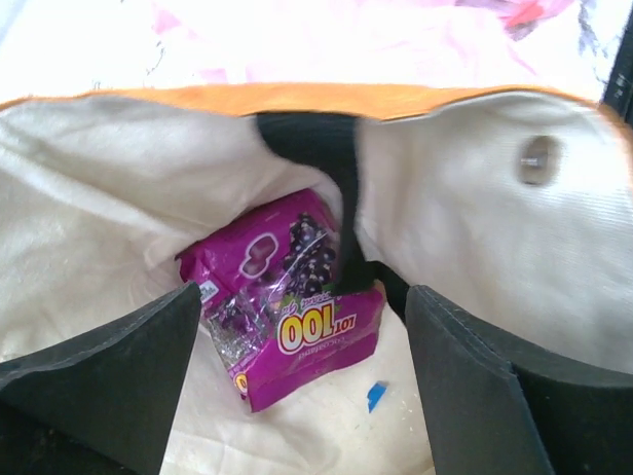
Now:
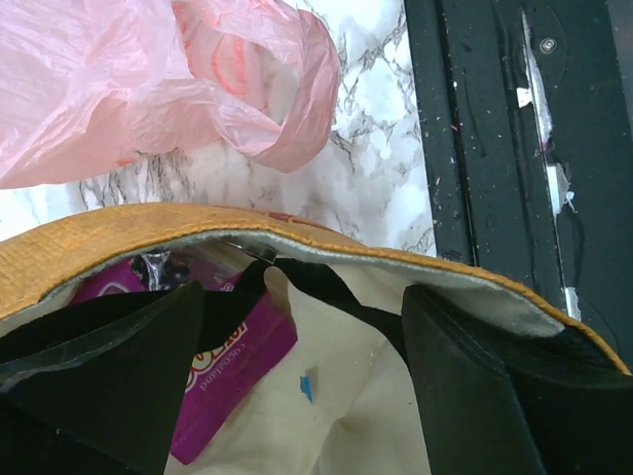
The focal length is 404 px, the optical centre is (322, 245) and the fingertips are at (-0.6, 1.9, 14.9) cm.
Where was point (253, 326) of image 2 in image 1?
[357, 327]
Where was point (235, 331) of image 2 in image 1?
[346, 324]
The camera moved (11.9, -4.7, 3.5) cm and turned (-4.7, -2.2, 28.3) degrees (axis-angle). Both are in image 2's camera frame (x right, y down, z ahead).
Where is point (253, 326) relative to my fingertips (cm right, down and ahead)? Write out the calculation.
Match in image 1: (357, 327)
Lens distortion: small
With the camera's turn undone = (357, 327) rotated by (4.7, 2.2, -28.3) degrees = (398, 265)
Shift in x = 398 - 253 = 145 px
Pixels from centre = 398 - 322 = 76 px
Depth = (focal length * move right - pixels from centre * move ahead) / shift = (404 * 11.9 - 76 * 3.5) / 145 = (4807.6 - 266) / 145 = 4541.6 / 145 = 31.3 cm
Right of the camera = (x - centre x) * depth / focal length = (253 - 322) * 31.3 / 404 = -5.3 cm
Down from the camera = (y - centre y) * depth / focal length = (326 - 245) * 31.3 / 404 = 6.3 cm
Offset = (right, down, depth) - fingertips = (-5.3, 6.3, 31.3) - (-0.6, 1.9, 14.9) = (-4.7, 4.4, 16.4) cm
Between the fingers? no
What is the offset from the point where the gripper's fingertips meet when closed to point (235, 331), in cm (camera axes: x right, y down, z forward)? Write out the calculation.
Match in image 1: (346, 324)
Lens distortion: small
With the camera's turn undone = (346, 324) rotated by (4.7, 2.2, -28.3) degrees = (387, 267)
Shift in x = 387 - 235 = 152 px
Pixels from centre = 387 - 322 = 65 px
Depth = (focal length * move right - pixels from centre * move ahead) / shift = (404 * 11.9 - 65 * 3.5) / 152 = (4807.6 - 227.5) / 152 = 4580.1 / 152 = 30.1 cm
Right of the camera = (x - centre x) * depth / focal length = (235 - 322) * 30.1 / 404 = -6.5 cm
Down from the camera = (y - centre y) * depth / focal length = (331 - 245) * 30.1 / 404 = 6.4 cm
Offset = (right, down, depth) - fingertips = (-6.5, 6.4, 30.1) - (-0.6, 1.9, 14.9) = (-5.9, 4.5, 15.2) cm
Between the fingers? no
